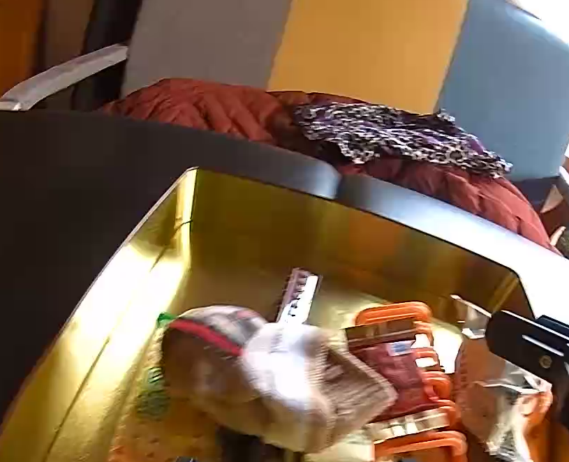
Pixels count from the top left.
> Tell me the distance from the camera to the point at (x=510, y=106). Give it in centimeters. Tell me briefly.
It's roughly 92 centimeters from the lens.
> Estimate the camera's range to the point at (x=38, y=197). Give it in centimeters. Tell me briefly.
It's about 36 centimeters away.
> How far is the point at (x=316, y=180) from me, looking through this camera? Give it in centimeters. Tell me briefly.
It's 48 centimeters away.
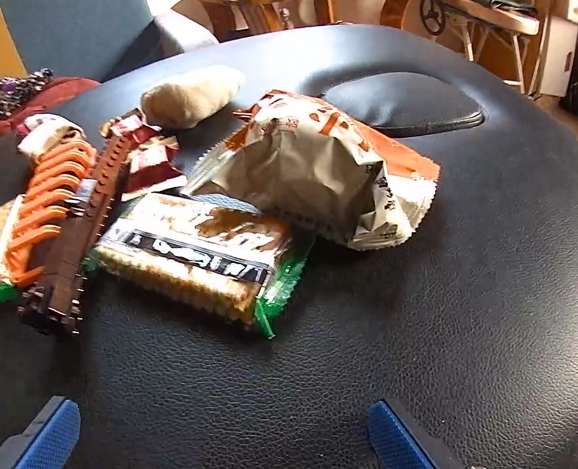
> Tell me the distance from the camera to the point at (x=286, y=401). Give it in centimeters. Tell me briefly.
It's roughly 12 centimeters from the lens.
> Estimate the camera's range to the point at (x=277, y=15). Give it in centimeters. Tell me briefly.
It's about 77 centimeters away.
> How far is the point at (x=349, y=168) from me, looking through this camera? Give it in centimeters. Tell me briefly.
It's 14 centimeters away.
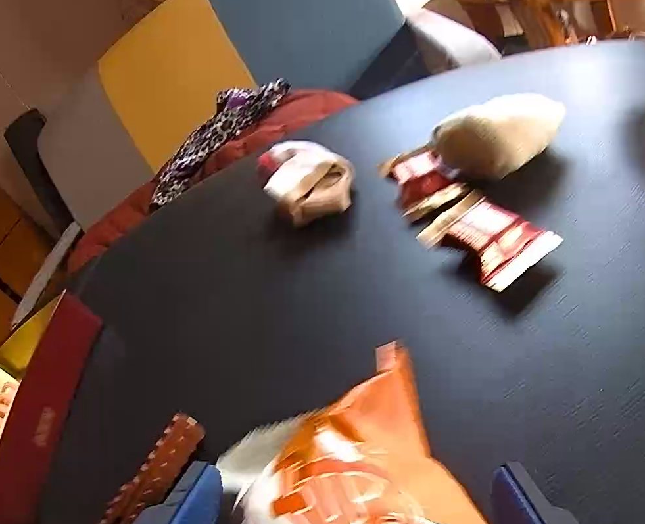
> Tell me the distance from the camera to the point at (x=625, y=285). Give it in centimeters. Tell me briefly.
It's roughly 14 centimeters from the lens.
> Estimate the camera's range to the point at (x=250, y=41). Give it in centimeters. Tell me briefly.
It's about 86 centimeters away.
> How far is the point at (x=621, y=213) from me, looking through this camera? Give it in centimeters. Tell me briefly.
It's 17 centimeters away.
